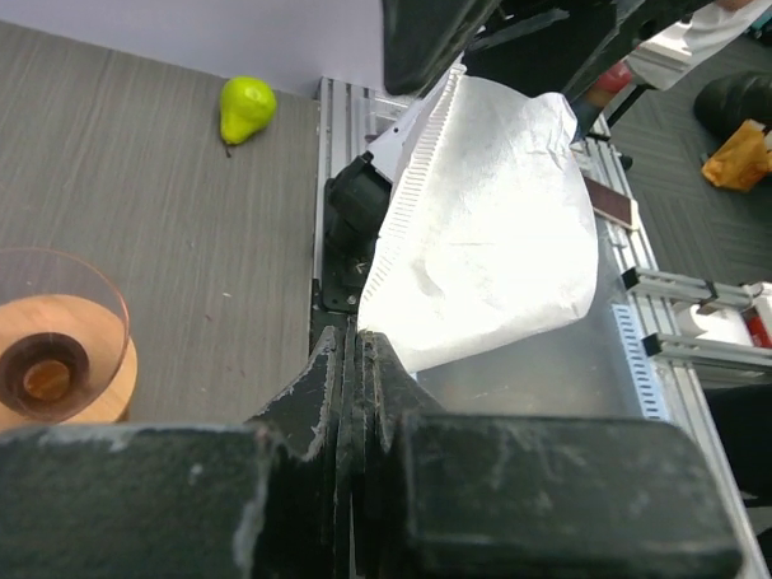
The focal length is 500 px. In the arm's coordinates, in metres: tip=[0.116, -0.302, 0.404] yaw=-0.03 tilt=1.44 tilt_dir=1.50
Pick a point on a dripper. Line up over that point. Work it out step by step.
Dripper: pixel (34, 363)
Going straight down, the gripper lands at: (235, 505)
Offset right in the picture ≈ -0.160 m
Offset up in the picture ≈ 0.069 m
Picture right, in the arm's axes = (cos(yaw), sin(yaw)) = (cos(-0.03), sin(-0.03)) = (1.000, -0.030)
Picture up, in the arm's axes = (-sin(yaw), cos(yaw)) = (0.030, 1.000)
Move = offset right * picture right + offset up * picture up = -0.160 * (1.000, -0.030) + 0.069 * (0.030, 1.000) = (-0.158, 0.074) m
Target = tip + move = (0.116, -0.302) + (-0.158, 0.074) = (-0.042, -0.228) m
Length of the move = sqrt((-0.158)^2 + 0.074^2) = 0.174 m
Lined up before moving (within 0.02 m)? 0.174 >= 0.02, so no
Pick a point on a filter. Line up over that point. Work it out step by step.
Filter: pixel (492, 236)
Going straight down, the gripper lands at: (235, 505)
Offset right in the picture ≈ 0.043 m
Offset up in the picture ≈ 0.035 m
Picture right, in the arm's axes = (cos(yaw), sin(yaw)) = (cos(-0.03), sin(-0.03)) = (1.000, -0.030)
Picture up, in the arm's axes = (-sin(yaw), cos(yaw)) = (0.030, 1.000)
Move = offset right * picture right + offset up * picture up = 0.043 * (1.000, -0.030) + 0.035 * (0.030, 1.000) = (0.044, 0.034) m
Target = tip + move = (0.116, -0.302) + (0.044, 0.034) = (0.160, -0.268) m
Length of the move = sqrt(0.044^2 + 0.034^2) = 0.056 m
Lined up before moving (within 0.02 m)? 0.056 >= 0.02, so no
